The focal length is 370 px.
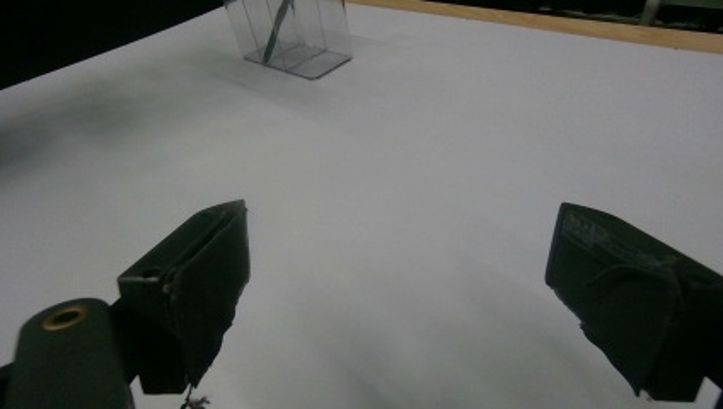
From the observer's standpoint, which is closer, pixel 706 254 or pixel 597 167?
pixel 706 254

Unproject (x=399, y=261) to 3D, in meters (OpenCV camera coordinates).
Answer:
(0.021, 0.031, 0.200)

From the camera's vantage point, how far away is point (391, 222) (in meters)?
0.220

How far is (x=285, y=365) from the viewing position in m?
0.167

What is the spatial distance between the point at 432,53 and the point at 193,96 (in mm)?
246

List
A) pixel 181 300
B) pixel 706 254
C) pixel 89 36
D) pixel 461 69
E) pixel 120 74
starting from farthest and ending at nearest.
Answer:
pixel 89 36
pixel 120 74
pixel 461 69
pixel 706 254
pixel 181 300

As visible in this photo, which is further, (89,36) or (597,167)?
(89,36)

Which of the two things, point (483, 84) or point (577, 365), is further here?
point (483, 84)

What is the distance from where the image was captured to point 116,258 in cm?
22.8

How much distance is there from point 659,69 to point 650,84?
0.091 ft

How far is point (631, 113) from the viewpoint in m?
0.264

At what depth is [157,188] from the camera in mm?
274

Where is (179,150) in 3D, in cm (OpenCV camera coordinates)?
(-15.0, -4.4, 30.6)

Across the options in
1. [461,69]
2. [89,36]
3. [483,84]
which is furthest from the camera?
[89,36]

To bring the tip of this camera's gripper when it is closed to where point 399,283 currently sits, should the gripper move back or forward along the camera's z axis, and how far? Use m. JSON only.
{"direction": "forward", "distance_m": 0.077}

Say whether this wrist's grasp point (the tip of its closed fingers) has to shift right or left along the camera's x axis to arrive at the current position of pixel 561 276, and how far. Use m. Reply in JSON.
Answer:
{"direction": "right", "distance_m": 0.038}

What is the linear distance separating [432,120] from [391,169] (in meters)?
0.065

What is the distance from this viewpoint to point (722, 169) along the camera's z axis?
0.215 m

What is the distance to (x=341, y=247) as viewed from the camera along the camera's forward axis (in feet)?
0.694

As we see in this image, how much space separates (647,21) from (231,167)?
1.659 meters

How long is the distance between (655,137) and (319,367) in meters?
0.256

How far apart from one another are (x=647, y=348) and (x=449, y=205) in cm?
16.2

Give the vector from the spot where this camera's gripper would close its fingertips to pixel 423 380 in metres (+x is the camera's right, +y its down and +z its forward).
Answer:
(0.018, 0.068, 0.043)

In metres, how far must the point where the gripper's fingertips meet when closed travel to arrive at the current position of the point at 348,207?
0.123

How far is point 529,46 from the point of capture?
0.357 m

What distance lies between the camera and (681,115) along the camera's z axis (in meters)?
0.255

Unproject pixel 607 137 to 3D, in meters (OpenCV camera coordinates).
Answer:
(0.168, -0.045, 0.250)
